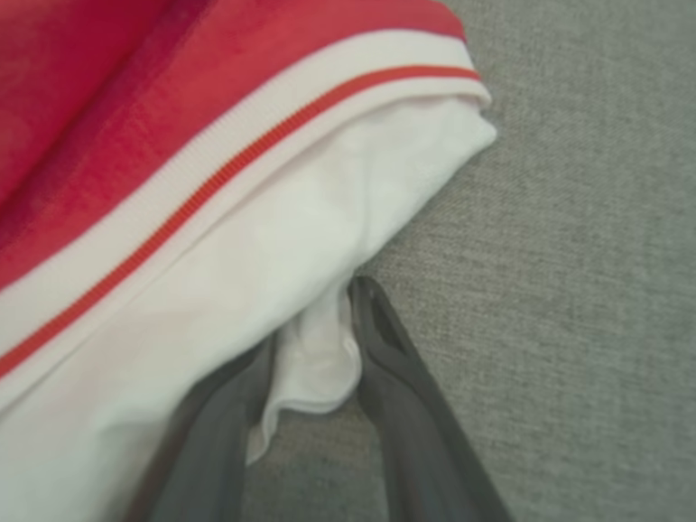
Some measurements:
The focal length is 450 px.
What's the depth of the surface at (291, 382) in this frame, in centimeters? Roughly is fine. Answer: Maybe 8cm.
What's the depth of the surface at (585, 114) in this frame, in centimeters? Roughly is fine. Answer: Maybe 13cm.
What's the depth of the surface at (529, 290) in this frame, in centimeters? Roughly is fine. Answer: Maybe 11cm.
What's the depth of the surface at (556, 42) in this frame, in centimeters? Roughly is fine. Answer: Maybe 13cm.
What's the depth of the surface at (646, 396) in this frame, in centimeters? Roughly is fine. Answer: Maybe 10cm.
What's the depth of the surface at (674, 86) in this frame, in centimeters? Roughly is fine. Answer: Maybe 14cm.
